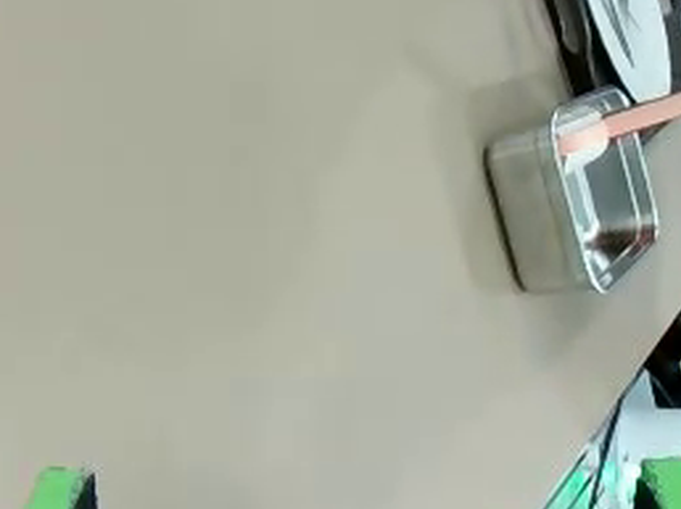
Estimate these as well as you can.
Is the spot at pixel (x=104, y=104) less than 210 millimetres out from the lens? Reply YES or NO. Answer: NO
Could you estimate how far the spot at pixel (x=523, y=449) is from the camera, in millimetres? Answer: approximately 600 millimetres
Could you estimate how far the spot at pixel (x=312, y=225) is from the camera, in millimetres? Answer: approximately 458 millimetres
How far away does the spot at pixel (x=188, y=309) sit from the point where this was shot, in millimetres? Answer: approximately 380 millimetres
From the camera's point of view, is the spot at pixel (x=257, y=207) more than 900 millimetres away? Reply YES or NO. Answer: NO
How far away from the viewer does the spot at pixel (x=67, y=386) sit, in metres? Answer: approximately 0.32 metres
